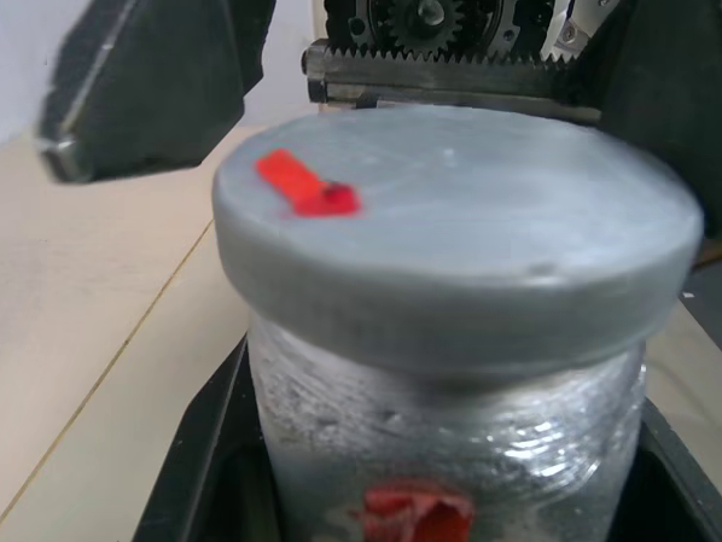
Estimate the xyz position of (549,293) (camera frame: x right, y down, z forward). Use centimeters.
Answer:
(2.0, 0.2, 5.0)

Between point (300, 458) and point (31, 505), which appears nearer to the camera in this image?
point (300, 458)

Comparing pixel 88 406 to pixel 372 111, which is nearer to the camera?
pixel 372 111

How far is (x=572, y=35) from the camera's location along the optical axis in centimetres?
9.6

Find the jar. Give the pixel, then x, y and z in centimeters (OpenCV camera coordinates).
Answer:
(453, 435), at (1.1, 1.9, 5.5)

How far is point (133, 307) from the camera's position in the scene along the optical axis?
0.358 meters

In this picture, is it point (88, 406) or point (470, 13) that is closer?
point (470, 13)

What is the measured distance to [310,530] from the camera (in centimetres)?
6.0

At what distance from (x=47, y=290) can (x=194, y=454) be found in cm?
39.4

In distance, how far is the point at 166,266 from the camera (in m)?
0.402

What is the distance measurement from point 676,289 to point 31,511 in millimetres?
288

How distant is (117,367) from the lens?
30.6cm

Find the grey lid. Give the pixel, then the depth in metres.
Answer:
[453,231], 0.055 metres

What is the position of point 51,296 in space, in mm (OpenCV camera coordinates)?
(-245, 20, 370)

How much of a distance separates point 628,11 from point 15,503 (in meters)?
0.308

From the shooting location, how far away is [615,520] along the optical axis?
0.209 feet

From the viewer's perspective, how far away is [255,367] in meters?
0.062

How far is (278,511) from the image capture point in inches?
2.38

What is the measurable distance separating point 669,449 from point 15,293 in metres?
0.445
